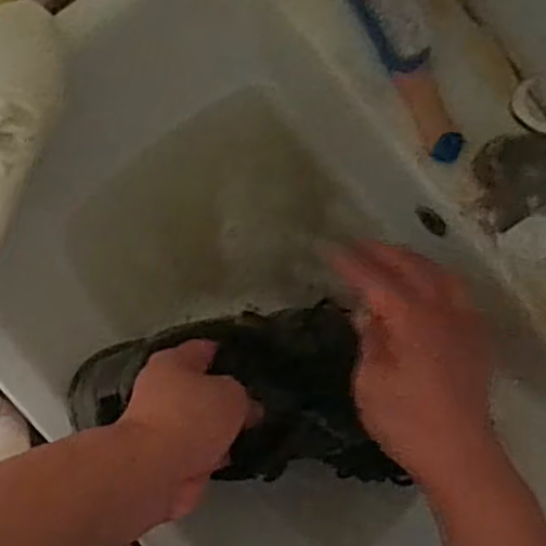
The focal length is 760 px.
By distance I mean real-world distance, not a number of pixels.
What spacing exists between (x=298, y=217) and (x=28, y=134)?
27.3 centimetres

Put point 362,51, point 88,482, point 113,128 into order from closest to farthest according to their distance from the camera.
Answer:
point 88,482 → point 362,51 → point 113,128

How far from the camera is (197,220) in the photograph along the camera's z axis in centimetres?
67.8

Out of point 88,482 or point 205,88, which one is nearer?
point 88,482

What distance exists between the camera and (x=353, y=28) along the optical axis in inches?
23.63

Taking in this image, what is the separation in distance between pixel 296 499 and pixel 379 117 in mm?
334

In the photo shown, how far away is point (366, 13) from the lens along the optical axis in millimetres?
596

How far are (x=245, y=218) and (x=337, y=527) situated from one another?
28.1cm

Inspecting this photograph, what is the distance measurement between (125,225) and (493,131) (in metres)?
0.317

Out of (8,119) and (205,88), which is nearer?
(8,119)

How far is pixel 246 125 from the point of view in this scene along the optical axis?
674mm

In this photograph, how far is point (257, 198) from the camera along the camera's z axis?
2.229 feet

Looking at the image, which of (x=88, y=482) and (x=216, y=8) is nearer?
(x=88, y=482)

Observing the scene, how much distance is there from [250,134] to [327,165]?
2.87 inches

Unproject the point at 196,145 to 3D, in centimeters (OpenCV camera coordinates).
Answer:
(-6.8, -11.3, 67.5)

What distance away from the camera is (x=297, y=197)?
67.9 centimetres

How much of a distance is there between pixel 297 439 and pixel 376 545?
8.79 inches

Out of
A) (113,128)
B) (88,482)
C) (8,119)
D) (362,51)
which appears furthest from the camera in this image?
(113,128)

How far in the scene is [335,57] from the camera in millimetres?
603

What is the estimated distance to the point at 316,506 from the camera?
26.40 inches

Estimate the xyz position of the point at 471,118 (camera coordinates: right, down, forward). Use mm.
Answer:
(158, -123, 625)

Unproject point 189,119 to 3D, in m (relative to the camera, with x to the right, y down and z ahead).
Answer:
(-0.075, -0.136, 0.672)

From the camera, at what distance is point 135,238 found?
26.36 inches
